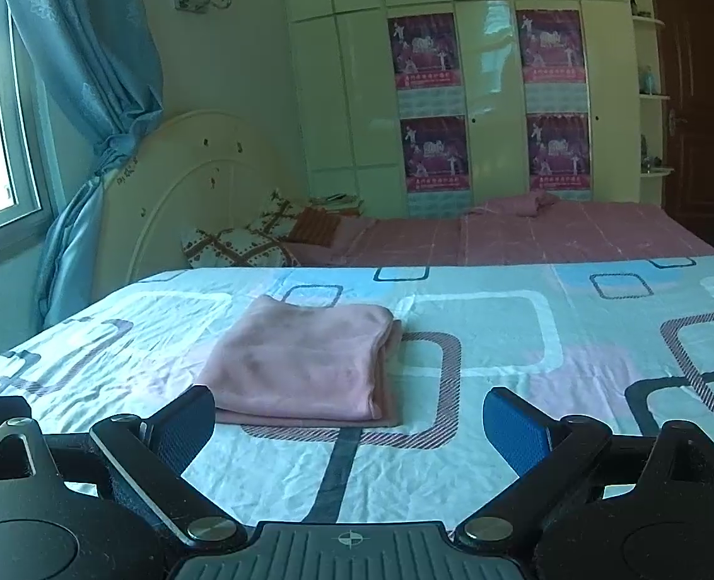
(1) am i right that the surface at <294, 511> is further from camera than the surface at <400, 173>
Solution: no
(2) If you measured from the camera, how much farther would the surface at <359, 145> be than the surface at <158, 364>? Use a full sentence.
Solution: The surface at <359, 145> sits deeper in the scene than the surface at <158, 364>, by 211.0 cm.
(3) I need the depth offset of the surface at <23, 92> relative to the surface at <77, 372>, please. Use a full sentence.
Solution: The additional distance from the camera to the surface at <23, 92>, beyond the surface at <77, 372>, is 32.2 cm.
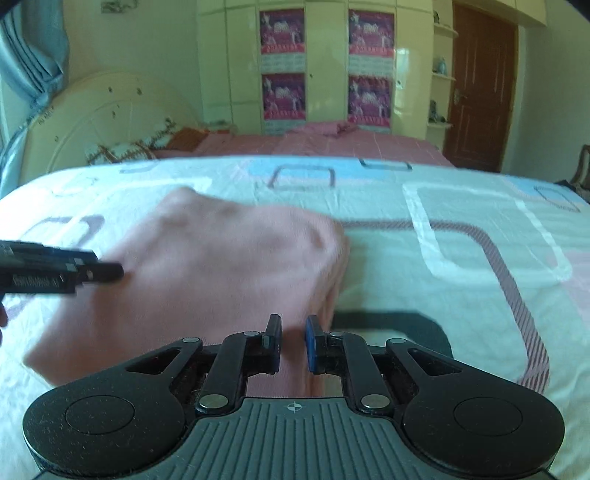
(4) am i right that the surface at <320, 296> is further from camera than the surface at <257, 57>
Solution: no
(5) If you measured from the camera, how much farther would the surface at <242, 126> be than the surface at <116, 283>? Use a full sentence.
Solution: The surface at <242, 126> sits deeper in the scene than the surface at <116, 283>, by 215.9 cm.
